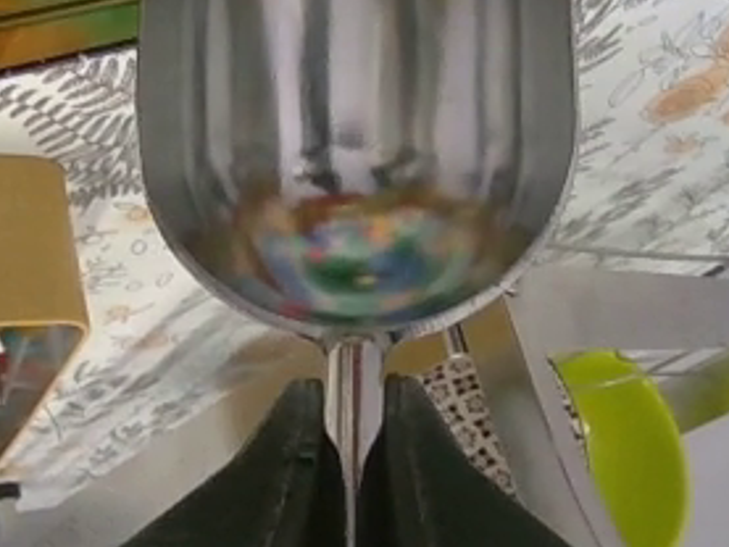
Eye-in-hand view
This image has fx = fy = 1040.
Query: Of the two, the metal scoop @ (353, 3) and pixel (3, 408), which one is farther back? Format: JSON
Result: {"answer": "pixel (3, 408)"}
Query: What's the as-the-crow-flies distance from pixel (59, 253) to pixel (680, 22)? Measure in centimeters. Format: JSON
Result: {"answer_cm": 19.7}
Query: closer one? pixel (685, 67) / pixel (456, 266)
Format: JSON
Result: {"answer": "pixel (456, 266)"}
